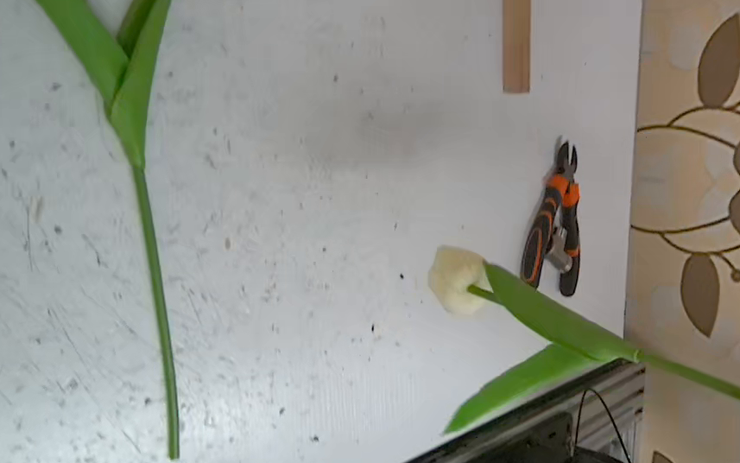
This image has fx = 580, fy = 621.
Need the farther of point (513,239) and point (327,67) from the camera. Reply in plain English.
Looks like point (513,239).
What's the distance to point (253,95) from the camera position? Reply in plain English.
That's 40.2 cm.
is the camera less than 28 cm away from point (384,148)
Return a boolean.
False
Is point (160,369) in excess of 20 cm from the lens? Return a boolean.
True
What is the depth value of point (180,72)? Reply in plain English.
I'd estimate 37.6 cm.
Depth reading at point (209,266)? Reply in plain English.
Roughly 39.2 cm.
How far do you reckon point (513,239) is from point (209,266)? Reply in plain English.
Looks like 29.8 cm.
